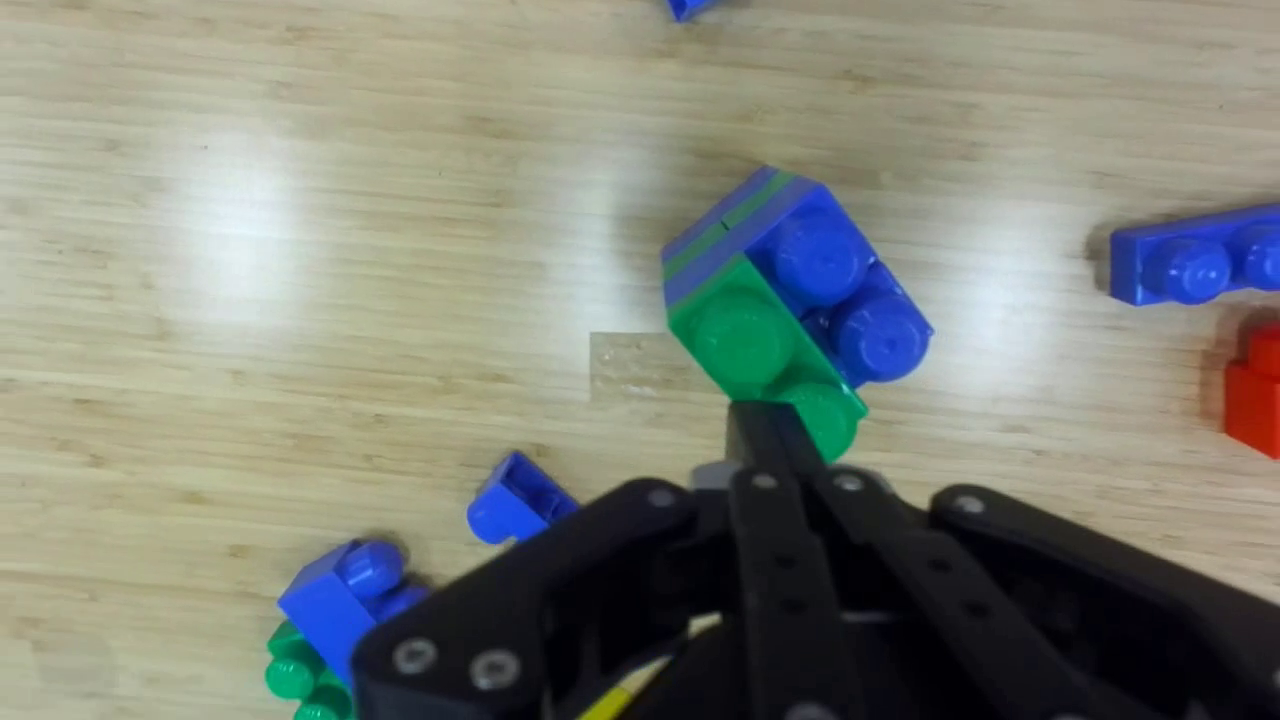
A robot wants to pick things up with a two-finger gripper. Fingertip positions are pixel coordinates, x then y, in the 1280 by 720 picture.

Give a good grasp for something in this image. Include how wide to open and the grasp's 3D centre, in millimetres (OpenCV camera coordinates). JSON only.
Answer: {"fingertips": [[508, 562], [526, 412]], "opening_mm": 88, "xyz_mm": [-64, 66, 380]}

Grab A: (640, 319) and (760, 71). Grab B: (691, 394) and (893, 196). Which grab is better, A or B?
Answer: B

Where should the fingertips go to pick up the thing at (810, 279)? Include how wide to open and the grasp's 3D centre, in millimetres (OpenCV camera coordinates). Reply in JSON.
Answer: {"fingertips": [[700, 233], [895, 392]], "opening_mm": 83, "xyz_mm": [51, -15, 233]}

